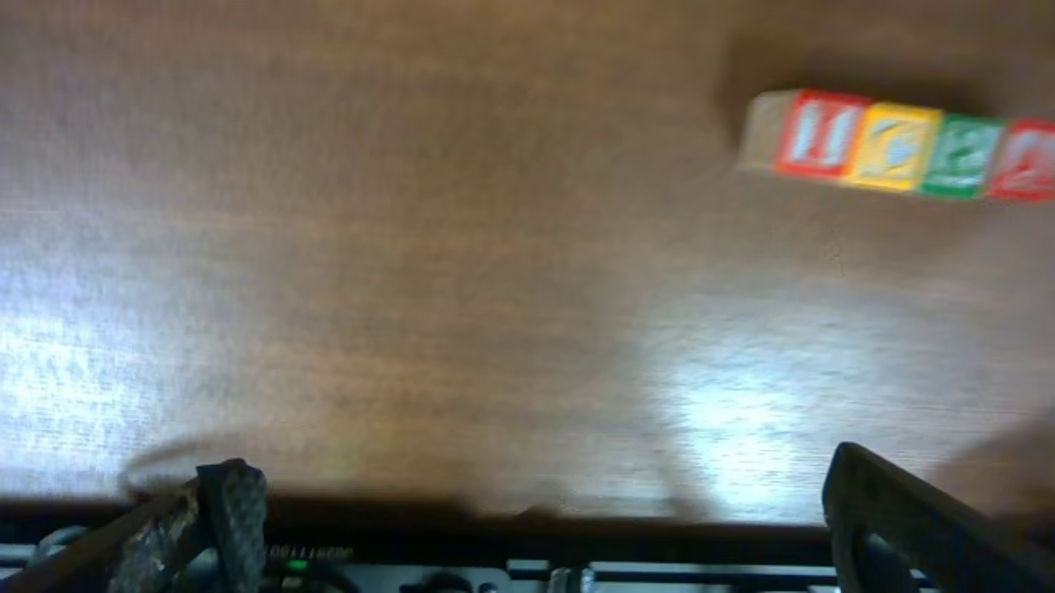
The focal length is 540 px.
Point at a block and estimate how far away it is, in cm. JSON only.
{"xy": [899, 126], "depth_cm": 20.4}
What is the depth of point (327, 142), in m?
0.21
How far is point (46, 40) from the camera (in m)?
0.20
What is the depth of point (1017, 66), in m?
0.23
